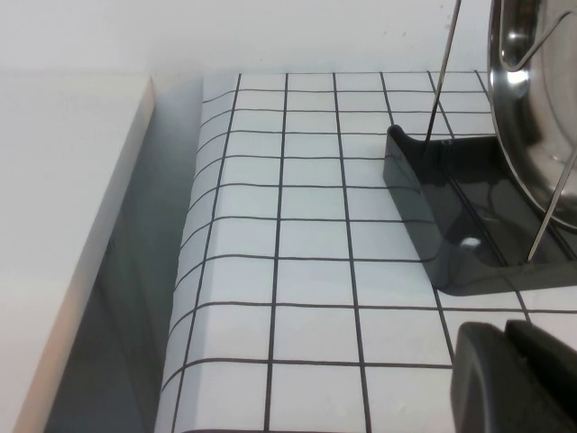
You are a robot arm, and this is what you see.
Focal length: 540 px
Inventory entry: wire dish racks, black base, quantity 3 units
Prompt: Give me the depth of the white board at (63,207).
Response: 40.6 cm

Prompt: Identify whichever of the point at (172,410) and the point at (405,284) lies farther from the camera.
Response: the point at (405,284)

Prompt: the point at (498,232) or the point at (156,370) nearer to camera
Response: the point at (498,232)

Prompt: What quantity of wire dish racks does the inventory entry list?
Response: The entry lists 3 units.

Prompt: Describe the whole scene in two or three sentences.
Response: A white surface marked with a grid of black lines fills the middle of the view, with a pale slab along the left side. On the right, a shiny round metal object and thin metal rods stand at a black tray-like base. A dark part of the gripper shows in the lower right corner.

Prompt: Is the point at (322,387) nearer the camera than the point at (407,41), or is it the reverse?
Response: the point at (322,387)

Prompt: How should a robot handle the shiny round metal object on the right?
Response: Grip it firmly by its rim and lift it slowly, keeping clear of the thin rods beside it.

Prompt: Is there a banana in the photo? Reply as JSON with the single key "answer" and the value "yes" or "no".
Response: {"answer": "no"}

